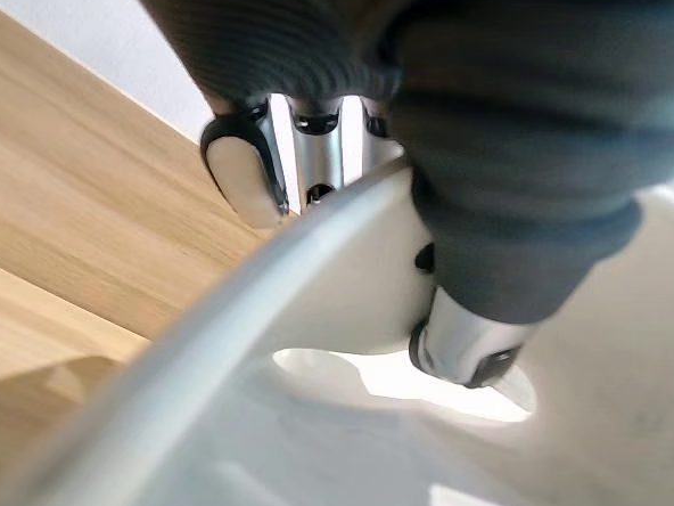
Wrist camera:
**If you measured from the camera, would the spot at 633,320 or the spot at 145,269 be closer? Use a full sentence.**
Comparing the spot at 633,320 with the spot at 145,269, the nearer to the camera is the spot at 633,320.

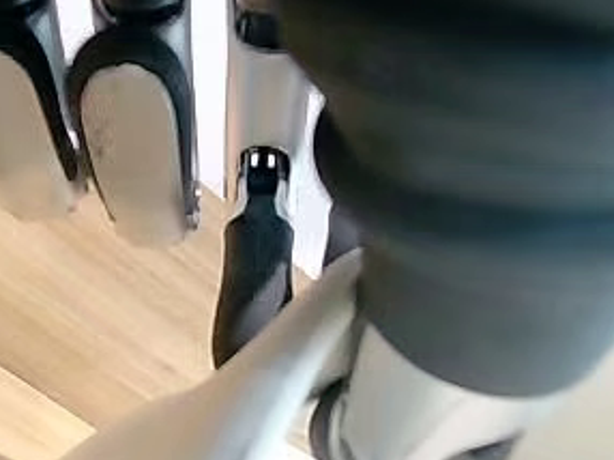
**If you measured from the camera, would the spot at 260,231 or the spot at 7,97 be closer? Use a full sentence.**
Comparing the spot at 260,231 with the spot at 7,97, the nearer to the camera is the spot at 7,97.

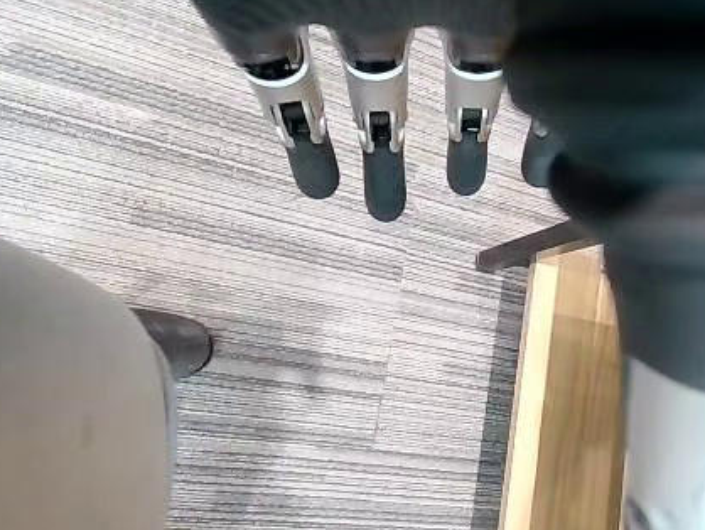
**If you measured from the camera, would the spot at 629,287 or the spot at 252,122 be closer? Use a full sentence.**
Comparing the spot at 629,287 with the spot at 252,122, the nearer to the camera is the spot at 629,287.

